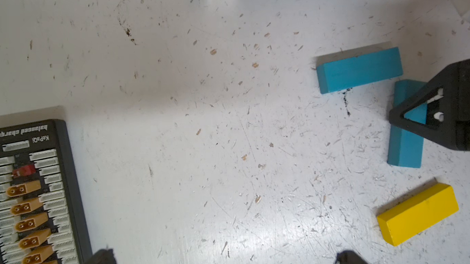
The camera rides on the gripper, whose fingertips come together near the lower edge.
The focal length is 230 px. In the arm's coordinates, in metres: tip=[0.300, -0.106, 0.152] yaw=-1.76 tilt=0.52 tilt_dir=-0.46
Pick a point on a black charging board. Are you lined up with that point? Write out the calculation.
Black charging board: pixel (28, 148)
Spot straight below the gripper: (205, 187)
Gap right in the picture ≈ -0.154 m
Gap up in the picture ≈ 0.041 m
Picture right, in the arm's axes = (cos(yaw), sin(yaw)) = (cos(-1.76), sin(-1.76)) = (-0.188, -0.982)
Picture up, in the arm's axes = (-sin(yaw), cos(yaw)) = (0.982, -0.188)
Move = gap right * picture right + gap up * picture up = -0.154 * (-0.188, -0.982) + 0.041 * (0.982, -0.188) = (0.069, 0.144) m
New position = tip + move = (0.300, -0.106) + (0.069, 0.144) = (0.369, 0.038) m
Length of the move = sqrt(0.069^2 + 0.144^2) = 0.160 m
Lined up (within 0.02 m)? 0.160 >= 0.02, so no
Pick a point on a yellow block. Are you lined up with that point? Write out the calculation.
Yellow block: pixel (430, 206)
Spot straight below the gripper: (205, 187)
Gap right in the picture ≈ 0.255 m
Gap up in the picture ≈ -0.025 m
Picture right, in the arm's axes = (cos(yaw), sin(yaw)) = (cos(-1.76), sin(-1.76)) = (-0.188, -0.982)
Picture up, in the arm's axes = (-sin(yaw), cos(yaw)) = (0.982, -0.188)
Move = gap right * picture right + gap up * picture up = 0.255 * (-0.188, -0.982) + (-0.025) * (0.982, -0.188) = (-0.072, -0.246) m
New position = tip + move = (0.300, -0.106) + (-0.072, -0.246) = (0.228, -0.352) m
Length of the move = sqrt((-0.072)^2 + (-0.246)^2) = 0.256 m
Lined up (within 0.02 m)? 0.256 >= 0.02, so no
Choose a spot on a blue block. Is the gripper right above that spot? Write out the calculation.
Blue block: pixel (355, 71)
Spot straight below the gripper: (205, 187)
Gap right in the picture ≈ 0.156 m
Gap up in the picture ≈ 0.114 m
Picture right, in the arm's axes = (cos(yaw), sin(yaw)) = (cos(-1.76), sin(-1.76)) = (-0.188, -0.982)
Picture up, in the arm's axes = (-sin(yaw), cos(yaw)) = (0.982, -0.188)
Move = gap right * picture right + gap up * picture up = 0.156 * (-0.188, -0.982) + 0.114 * (0.982, -0.188) = (0.083, -0.175) m
New position = tip + move = (0.300, -0.106) + (0.083, -0.175) = (0.383, -0.281) m
Length of the move = sqrt(0.083^2 + (-0.175)^2) = 0.194 m
Lined up (within 0.02 m)? 0.194 >= 0.02, so no
